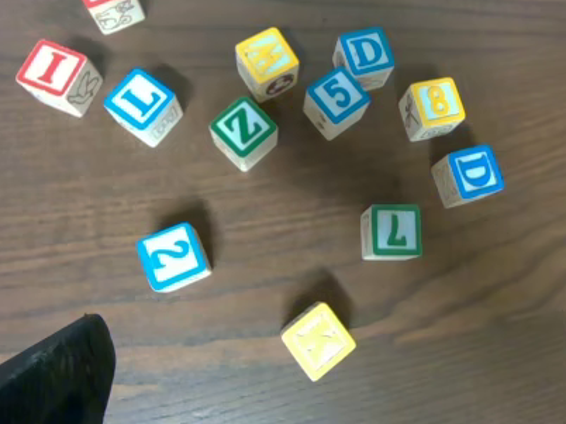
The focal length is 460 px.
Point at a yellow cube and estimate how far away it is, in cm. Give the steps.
Position in the image: (317, 338)
Opposite edges: (298, 316), (335, 363)
Apparent span = √((335 − 298)² + (363 − 316)²) = 60 px
Real span ≈ 3.2 cm
Distance = focal length × real span / apparent span = 460 × 3.2 / 60 = 24.5 cm
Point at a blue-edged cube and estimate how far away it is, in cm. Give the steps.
Position in the image: (171, 250)
Opposite edges: (144, 269), (201, 247)
Apparent span = √((201 − 144)² + (269 − 247)²) = 61 px
Real span ≈ 3.2 cm
Distance = focal length × real span / apparent span = 460 × 3.2 / 61 = 24.1 cm
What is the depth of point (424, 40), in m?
0.34
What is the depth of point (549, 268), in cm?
31.1
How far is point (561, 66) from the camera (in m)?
0.35
